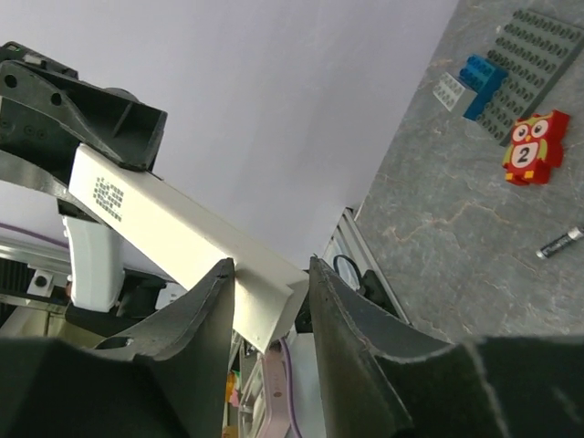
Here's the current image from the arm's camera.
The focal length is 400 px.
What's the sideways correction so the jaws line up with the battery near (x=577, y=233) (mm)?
right by 258 mm

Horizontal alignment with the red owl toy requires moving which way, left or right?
right

